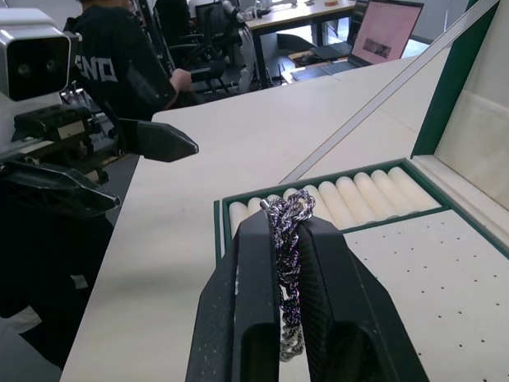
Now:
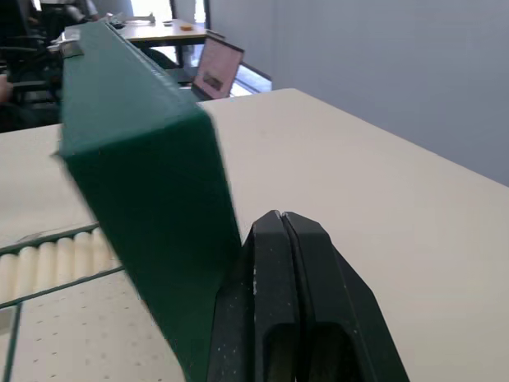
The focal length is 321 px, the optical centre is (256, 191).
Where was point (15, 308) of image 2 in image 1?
hidden
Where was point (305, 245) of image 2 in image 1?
on the gripper
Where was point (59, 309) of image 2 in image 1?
[370, 256]
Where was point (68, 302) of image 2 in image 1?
[377, 249]
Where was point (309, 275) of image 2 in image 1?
on the gripper
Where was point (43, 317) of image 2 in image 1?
hidden
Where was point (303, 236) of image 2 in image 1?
on the gripper
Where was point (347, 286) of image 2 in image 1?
on the gripper
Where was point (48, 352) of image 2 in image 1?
hidden
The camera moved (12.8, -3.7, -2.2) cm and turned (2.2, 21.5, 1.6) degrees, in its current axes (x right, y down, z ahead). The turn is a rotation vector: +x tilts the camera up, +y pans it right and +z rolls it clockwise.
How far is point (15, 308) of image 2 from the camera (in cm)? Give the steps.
In image 1: hidden, so can't triangulate
Depth by eye: about 21.5 cm
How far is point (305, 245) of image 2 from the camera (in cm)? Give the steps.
In image 1: it moves with the camera, so can't triangulate
Depth by eye: about 7.2 cm
